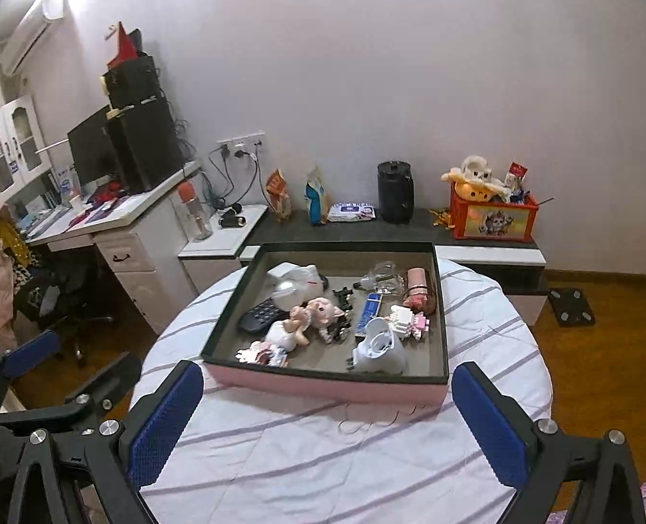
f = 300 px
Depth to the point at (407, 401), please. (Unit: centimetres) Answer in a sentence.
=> The estimated depth of the point at (407, 401) from the camera is 28.2 centimetres.
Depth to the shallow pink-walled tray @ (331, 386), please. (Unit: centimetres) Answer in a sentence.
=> The estimated depth of the shallow pink-walled tray @ (331, 386) from the camera is 29.0 centimetres.
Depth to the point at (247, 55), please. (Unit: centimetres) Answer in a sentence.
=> The estimated depth of the point at (247, 55) from the camera is 97.3 centimetres.
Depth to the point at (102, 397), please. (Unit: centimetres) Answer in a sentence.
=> The estimated depth of the point at (102, 397) from the camera is 9.6 centimetres.
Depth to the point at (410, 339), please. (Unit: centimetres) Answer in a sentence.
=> The estimated depth of the point at (410, 339) from the camera is 35.8 centimetres.
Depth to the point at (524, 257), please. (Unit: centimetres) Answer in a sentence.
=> The estimated depth of the point at (524, 257) from the camera is 89.6 centimetres.
